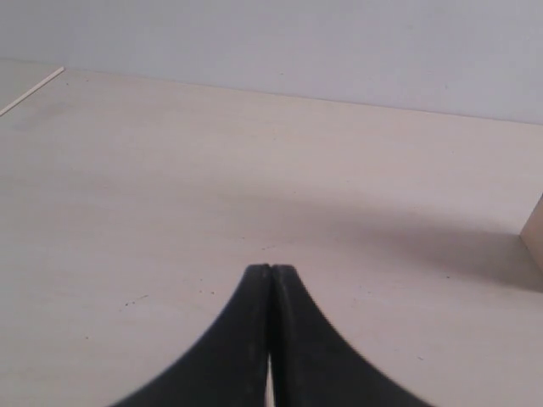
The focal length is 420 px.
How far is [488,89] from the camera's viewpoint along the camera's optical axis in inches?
24.56

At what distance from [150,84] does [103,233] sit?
1.105ft

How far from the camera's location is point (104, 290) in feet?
1.058

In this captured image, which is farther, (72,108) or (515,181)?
(72,108)

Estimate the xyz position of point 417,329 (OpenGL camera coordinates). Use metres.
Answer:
(0.111, -0.110, -0.319)

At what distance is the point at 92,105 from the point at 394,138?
1.347 ft

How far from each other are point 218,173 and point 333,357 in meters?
0.399

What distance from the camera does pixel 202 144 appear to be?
0.512 meters

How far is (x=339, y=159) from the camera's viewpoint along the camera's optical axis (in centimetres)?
51.1

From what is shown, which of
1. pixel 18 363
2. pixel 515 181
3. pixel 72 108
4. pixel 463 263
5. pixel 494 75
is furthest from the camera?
pixel 494 75

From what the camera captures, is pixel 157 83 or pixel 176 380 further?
pixel 157 83

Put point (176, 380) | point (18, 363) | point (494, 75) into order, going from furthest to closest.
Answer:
1. point (494, 75)
2. point (18, 363)
3. point (176, 380)

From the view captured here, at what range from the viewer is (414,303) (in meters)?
0.338

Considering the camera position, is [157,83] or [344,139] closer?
[344,139]

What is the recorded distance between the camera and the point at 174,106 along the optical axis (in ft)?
1.938

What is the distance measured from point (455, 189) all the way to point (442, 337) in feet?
0.706

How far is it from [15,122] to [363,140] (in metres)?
0.437

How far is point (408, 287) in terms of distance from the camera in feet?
1.155

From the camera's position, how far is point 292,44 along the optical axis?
0.610m

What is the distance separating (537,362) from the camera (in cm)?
30.5

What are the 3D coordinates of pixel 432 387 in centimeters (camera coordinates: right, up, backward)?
(10.9, -13.6, -28.3)

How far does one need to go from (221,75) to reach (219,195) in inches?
11.20

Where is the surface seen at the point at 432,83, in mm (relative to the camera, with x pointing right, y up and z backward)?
(241, 150, -625)
